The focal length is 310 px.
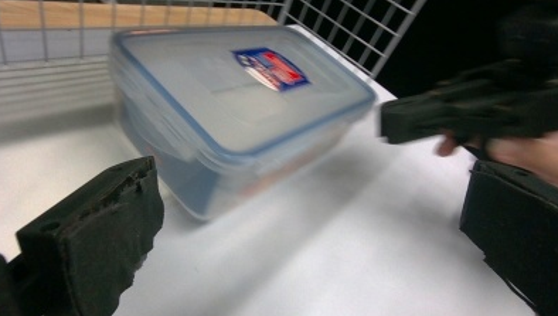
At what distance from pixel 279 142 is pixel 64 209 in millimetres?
124

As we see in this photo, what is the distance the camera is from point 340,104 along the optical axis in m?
0.233

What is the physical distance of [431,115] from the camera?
20.1 centimetres

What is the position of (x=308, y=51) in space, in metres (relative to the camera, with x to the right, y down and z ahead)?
(0.026, -0.097, 0.280)

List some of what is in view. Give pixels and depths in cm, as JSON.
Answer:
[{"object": "container", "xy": [237, 109], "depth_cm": 18.4}]

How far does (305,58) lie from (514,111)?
15.8 centimetres

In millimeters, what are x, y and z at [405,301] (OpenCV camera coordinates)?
(98, 110, 234)

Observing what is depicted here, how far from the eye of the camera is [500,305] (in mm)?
269

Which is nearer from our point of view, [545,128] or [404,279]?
[545,128]

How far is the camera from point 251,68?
222 millimetres

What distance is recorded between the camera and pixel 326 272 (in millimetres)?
226

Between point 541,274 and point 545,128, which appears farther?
point 545,128

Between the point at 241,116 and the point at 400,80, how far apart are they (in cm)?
58.9

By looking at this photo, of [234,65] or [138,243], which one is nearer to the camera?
[138,243]

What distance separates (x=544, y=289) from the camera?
0.066m

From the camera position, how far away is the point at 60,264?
0.054 meters

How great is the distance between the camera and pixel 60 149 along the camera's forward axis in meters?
0.197

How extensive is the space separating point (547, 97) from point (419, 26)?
0.503 m
